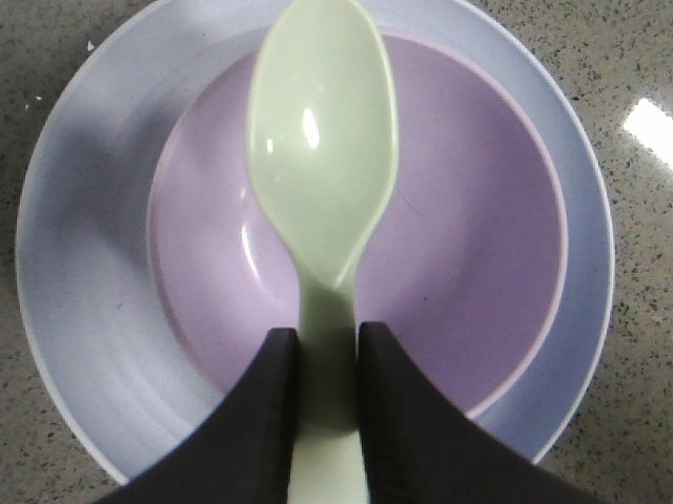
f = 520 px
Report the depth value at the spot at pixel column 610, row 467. Looks like 0.227 meters.
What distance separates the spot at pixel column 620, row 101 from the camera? Approximately 0.251 meters.
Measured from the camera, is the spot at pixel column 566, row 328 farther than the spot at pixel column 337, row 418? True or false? True.
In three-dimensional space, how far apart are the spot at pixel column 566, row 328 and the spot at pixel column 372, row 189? 0.127 meters or so.
